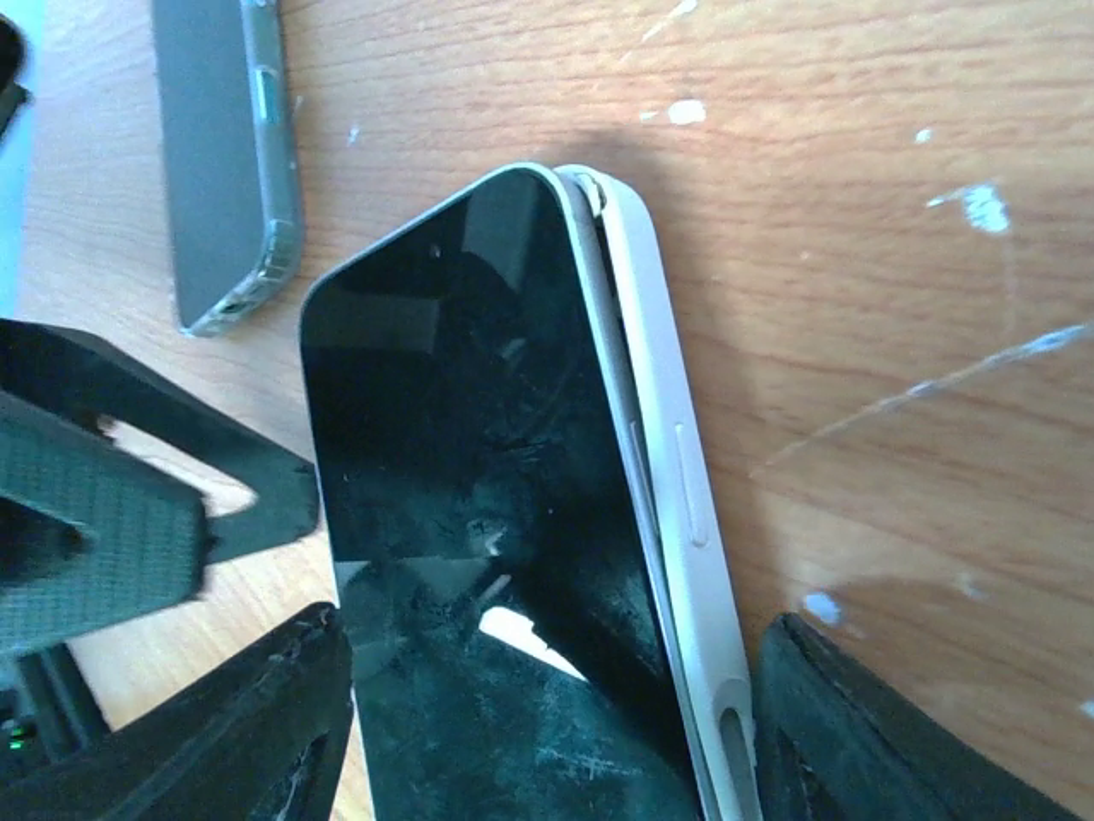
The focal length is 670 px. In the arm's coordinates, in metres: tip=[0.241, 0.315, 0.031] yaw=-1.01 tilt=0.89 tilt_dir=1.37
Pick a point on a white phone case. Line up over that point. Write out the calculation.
White phone case: pixel (676, 464)
Going straight down, the gripper lands at: (575, 629)
Gap right in the picture ≈ 0.014 m
Gap up in the picture ≈ 0.024 m
Picture right, in the arm's axes = (cos(yaw), sin(yaw)) = (cos(-1.01), sin(-1.01)) = (0.532, -0.847)
Picture up, in the arm's axes = (-sin(yaw), cos(yaw)) = (0.847, 0.532)
Move = gap right · picture right + gap up · picture up = 0.014 · (0.532, -0.847) + 0.024 · (0.847, 0.532) = (0.028, 0.001) m
New position = tip + move = (0.241, 0.315) + (0.028, 0.001) = (0.269, 0.316) m
Length of the move = √(0.028² + 0.001²) = 0.028 m
Lined up before the move (within 0.02 m)? 0.028 ≥ 0.02, so no
